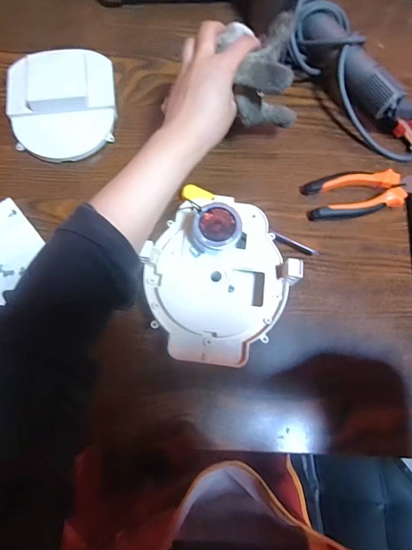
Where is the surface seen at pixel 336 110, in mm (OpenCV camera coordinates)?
(166, -210, 457)

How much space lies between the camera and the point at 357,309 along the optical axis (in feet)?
1.275

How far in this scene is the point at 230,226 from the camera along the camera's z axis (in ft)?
1.101

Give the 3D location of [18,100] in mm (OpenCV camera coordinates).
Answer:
(-218, -202, 399)

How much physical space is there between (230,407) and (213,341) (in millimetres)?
71

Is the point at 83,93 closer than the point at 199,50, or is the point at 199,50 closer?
the point at 199,50

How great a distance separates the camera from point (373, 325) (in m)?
0.384

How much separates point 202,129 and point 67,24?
1.079 feet

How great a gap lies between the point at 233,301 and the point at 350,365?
0.139m

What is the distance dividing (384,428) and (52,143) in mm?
461

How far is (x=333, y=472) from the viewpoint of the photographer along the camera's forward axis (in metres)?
0.594

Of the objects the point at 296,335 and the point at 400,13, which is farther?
the point at 400,13

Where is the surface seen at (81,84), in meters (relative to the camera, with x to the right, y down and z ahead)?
(-0.147, -0.223, 0.406)

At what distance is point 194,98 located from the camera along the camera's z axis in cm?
31.0

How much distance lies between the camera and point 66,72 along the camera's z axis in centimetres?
40.2

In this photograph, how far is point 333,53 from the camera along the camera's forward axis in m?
0.415

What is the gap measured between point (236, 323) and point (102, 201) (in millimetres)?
169

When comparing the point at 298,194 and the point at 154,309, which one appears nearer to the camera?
the point at 154,309

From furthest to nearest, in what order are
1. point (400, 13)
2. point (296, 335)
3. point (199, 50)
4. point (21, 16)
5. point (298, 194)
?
point (400, 13) > point (21, 16) > point (298, 194) > point (296, 335) > point (199, 50)

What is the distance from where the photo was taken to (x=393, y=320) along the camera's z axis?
0.387 m

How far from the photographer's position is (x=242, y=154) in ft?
1.407

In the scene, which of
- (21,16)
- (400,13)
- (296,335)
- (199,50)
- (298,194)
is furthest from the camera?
(400,13)

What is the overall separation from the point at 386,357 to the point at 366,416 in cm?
6.2
